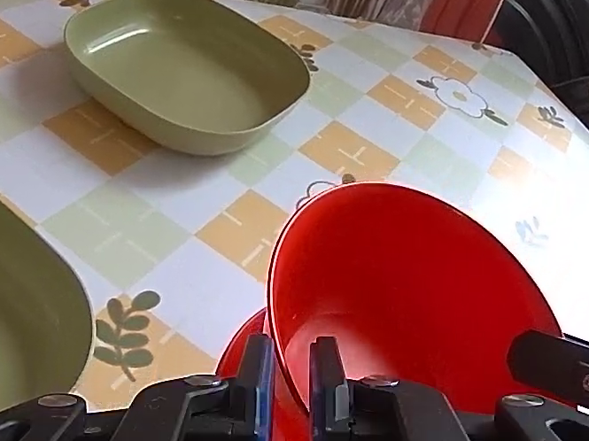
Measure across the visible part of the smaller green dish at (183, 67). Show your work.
True size ≈ 14.2 cm
Edges: (90, 7), (271, 125)
Apparent size = √((271 - 90)² + (125 - 7)²) = 216 px
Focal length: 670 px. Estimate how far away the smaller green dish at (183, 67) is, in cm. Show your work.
Depth = focal length · true size / apparent size = 670 · 14.2 / 216 = 44.0 cm
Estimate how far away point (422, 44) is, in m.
0.626
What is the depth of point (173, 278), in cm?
31.4
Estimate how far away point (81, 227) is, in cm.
31.4
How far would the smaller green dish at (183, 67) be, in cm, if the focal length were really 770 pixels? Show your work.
Depth = focal length · true size / apparent size = 770 · 14.2 / 216 = 50.6 cm
